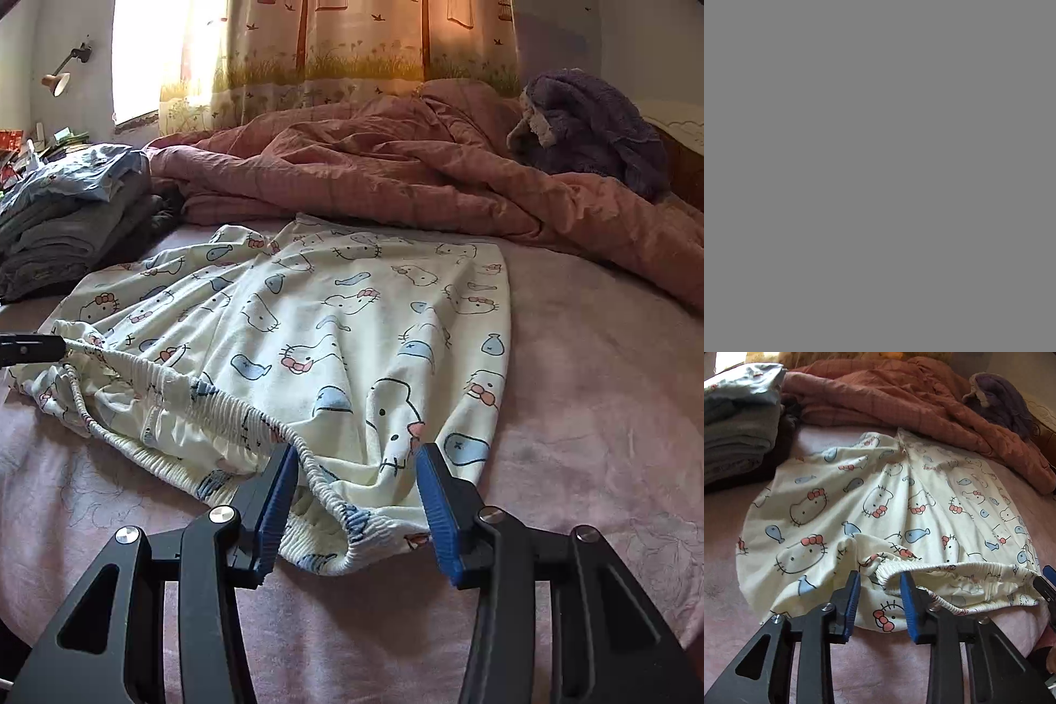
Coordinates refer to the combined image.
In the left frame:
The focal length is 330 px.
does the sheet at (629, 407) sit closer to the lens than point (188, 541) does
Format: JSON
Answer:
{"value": false}
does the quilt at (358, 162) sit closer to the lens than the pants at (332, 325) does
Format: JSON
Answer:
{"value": false}
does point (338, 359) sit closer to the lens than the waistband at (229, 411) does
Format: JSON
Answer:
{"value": false}
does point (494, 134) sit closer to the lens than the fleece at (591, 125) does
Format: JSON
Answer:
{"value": false}
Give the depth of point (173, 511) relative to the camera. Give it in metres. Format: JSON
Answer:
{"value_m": 0.130}
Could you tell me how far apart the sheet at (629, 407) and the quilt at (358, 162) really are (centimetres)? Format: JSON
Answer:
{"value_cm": 46.2}
